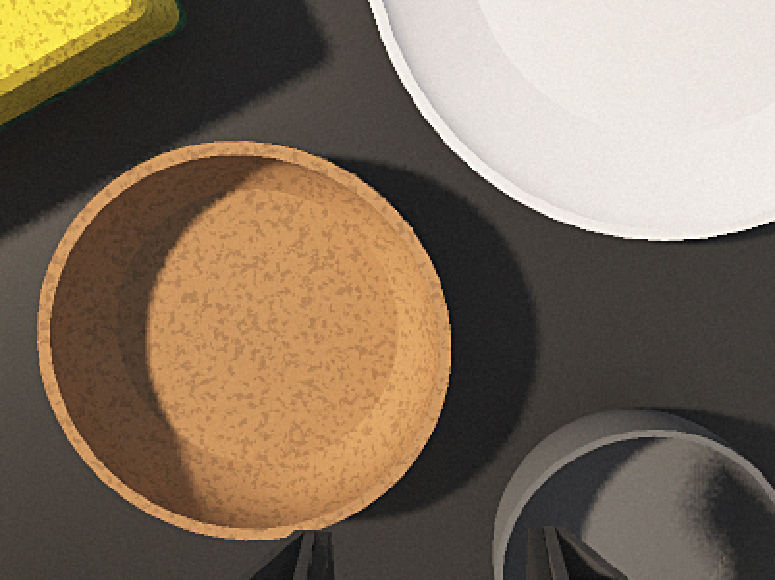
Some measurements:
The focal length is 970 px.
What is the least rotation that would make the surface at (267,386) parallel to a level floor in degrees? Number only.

0

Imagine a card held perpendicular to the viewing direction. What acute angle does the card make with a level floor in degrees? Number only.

11

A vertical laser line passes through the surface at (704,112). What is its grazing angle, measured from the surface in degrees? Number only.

90

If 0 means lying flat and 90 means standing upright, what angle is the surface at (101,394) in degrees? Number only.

57

